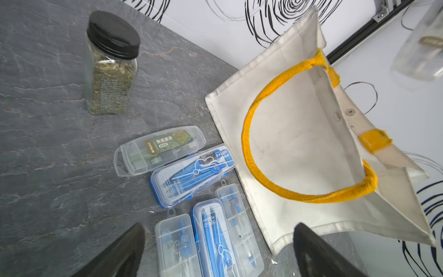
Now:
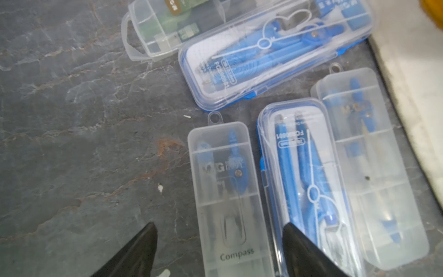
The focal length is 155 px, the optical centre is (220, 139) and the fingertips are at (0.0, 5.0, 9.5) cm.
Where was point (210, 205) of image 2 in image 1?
[169, 271]
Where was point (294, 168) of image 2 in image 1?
[211, 237]
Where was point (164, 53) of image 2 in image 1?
[142, 173]
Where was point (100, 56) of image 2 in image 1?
[89, 171]
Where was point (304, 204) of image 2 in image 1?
[217, 257]
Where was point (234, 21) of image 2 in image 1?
[181, 158]
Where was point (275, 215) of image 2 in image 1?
[205, 268]
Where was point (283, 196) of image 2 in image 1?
[208, 254]
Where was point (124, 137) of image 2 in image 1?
[104, 232]
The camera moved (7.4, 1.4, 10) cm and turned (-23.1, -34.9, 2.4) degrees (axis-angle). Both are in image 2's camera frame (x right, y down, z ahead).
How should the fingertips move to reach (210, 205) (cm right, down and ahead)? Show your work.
Same point in image 1: (169, 271)
Lens distortion: small
Corrected for the turn = (169, 271) rotated by (23.1, 34.9, -2.4) degrees = (272, 187)
Parallax in x = 272 − 210 = 62 px
Pixels from centre = 272 − 220 = 52 px
Depth = (focal length × move right − pixels from centre × move ahead) ÷ parallax = (155 × 7.4 − 52 × 10) ÷ 62 = (1147 − 520) ÷ 62 = 627 ÷ 62 = 10.1 cm
Right of the camera ≈ -0.6 cm
Down from the camera ≈ 4.0 cm
Offset = (right, down, depth) − fingertips = (-0.6, 4.0, 10.1) − (0.0, 5.0, 9.5) = (-0.6, -1.0, 0.6) cm
Between the fingers? maybe
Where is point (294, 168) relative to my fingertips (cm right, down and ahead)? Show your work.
Same point in image 1: (211, 237)
Lens distortion: small, but non-square pixels can throw off triangulation
Depth ≈ 10.3 cm
Right of the camera = (x − centre x) × depth ÷ focal length = (294 − 220) × 10.3 ÷ 155 = 4.9 cm
Down from the camera = (y − centre y) × depth ÷ focal length = (168 − 139) × 10.3 ÷ 155 = 1.9 cm
Offset = (right, down, depth) − fingertips = (4.9, 1.9, 10.3) − (0.0, 5.0, 9.5) = (4.9, -3.1, 0.8) cm
Between the fingers? no
